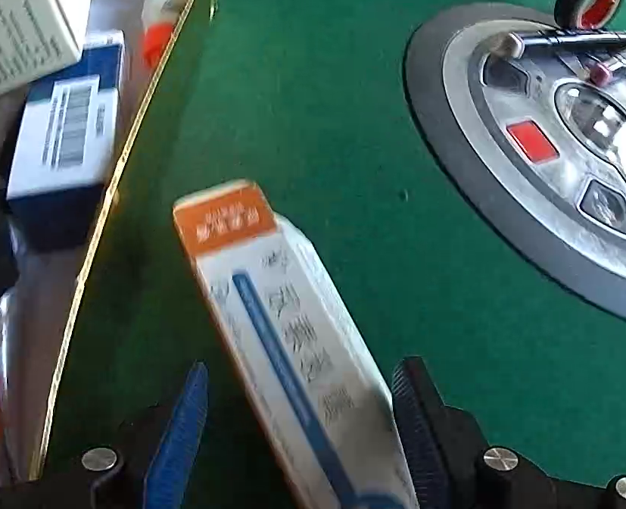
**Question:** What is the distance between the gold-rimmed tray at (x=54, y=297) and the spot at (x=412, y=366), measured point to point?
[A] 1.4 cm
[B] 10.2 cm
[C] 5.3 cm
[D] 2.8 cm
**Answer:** B

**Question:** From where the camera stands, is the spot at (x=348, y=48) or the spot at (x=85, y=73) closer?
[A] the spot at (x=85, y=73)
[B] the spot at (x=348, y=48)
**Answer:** A

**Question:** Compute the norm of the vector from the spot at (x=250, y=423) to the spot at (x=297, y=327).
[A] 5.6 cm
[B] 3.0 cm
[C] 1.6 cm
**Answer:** B

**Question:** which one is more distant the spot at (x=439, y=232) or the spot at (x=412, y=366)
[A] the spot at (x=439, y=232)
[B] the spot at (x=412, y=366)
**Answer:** A

